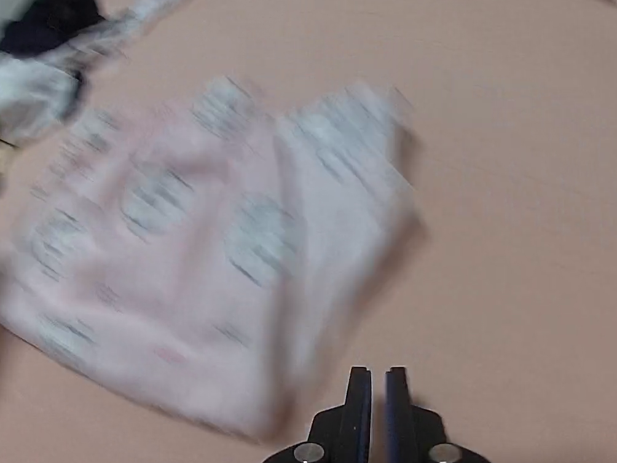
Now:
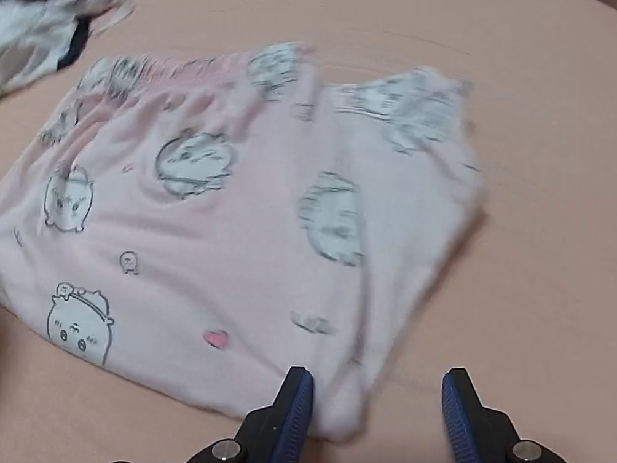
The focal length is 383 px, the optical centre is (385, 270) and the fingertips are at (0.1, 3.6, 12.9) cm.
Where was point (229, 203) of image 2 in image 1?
[178, 236]
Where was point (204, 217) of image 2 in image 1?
[159, 251]
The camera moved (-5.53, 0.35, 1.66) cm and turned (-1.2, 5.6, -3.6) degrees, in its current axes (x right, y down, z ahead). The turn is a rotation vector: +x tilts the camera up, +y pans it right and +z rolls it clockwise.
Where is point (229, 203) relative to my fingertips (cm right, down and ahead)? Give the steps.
Same point in image 1: (178, 236)
Lens distortion: too large to triangulate
Estimated depth ~ 15.3 cm
Right of the camera ~ -6.7 cm
Down from the camera ~ -2.9 cm
From the fingertips = (right, down, depth) - fingertips = (-6.7, -2.9, 15.3) - (0.1, 3.6, 12.9) = (-6.8, -6.5, 2.4) cm
Would closing now pinch that exact spot? no
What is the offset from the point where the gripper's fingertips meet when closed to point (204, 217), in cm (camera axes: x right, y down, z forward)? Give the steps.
Same point in image 1: (159, 251)
Lens distortion: too large to triangulate
Estimated depth ~ 14.8 cm
Right of the camera ~ -7.7 cm
Down from the camera ~ -2.2 cm
From the fingertips = (right, down, depth) - fingertips = (-7.7, -2.2, 14.8) - (0.1, 3.6, 12.9) = (-7.8, -5.8, 1.9) cm
Would closing now pinch that exact spot? no
